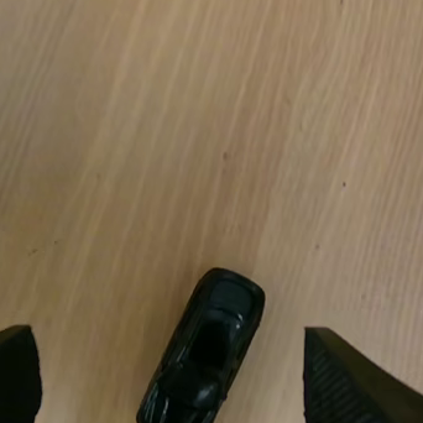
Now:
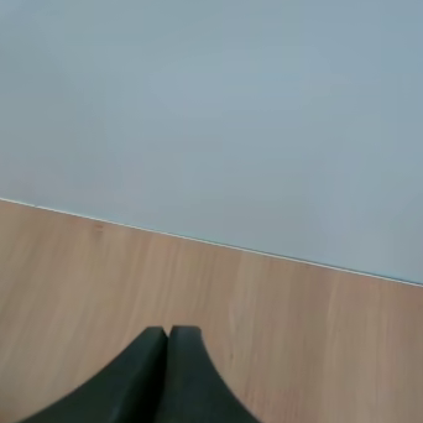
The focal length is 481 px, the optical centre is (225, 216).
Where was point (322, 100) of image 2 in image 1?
out of view
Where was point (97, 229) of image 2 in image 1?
out of view
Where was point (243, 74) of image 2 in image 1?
out of view
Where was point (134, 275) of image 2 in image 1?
out of view
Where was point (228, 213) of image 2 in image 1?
out of view
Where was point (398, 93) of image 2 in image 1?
out of view
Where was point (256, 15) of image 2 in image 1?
out of view
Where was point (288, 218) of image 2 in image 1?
out of view
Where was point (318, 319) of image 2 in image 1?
out of view
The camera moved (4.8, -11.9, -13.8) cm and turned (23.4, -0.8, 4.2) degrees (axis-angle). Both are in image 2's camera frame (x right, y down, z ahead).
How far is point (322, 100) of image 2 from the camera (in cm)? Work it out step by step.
Match in image 1: out of view, so can't triangulate
Estimated depth ≈ 27.2 cm
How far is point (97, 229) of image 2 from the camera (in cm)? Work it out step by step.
Match in image 1: out of view, so can't triangulate
Estimated depth ≈ 43.5 cm
